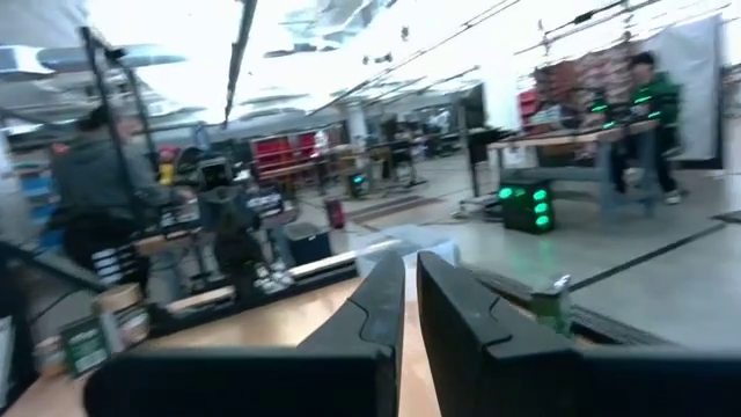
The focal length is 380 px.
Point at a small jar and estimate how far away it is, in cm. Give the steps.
Pixel: (119, 307)
Edge pixels: (111, 288), (136, 343)
Size in the image = √((136 − 111)² + (343 − 288)²) = 60 px
Real size ≈ 10.2 cm
Distance = focal length × real size ÷ size in the image = 380 × 10.2 ÷ 60 = 64.6 cm
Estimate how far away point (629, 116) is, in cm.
357.5
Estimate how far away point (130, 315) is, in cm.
62.2
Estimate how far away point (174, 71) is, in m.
3.765
